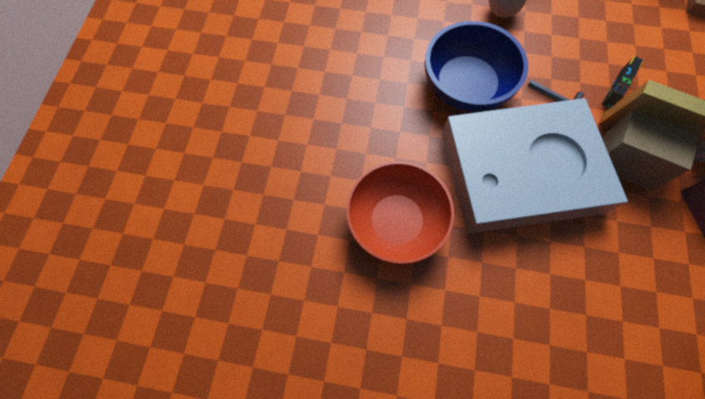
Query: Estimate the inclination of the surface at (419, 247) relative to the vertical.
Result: 50°
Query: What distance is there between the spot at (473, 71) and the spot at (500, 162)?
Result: 0.13 m
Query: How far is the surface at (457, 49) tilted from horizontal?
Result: 46°
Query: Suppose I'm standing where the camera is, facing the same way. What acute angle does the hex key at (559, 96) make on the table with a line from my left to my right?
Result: 35°
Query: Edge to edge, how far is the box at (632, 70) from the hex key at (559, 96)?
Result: 0.02 m
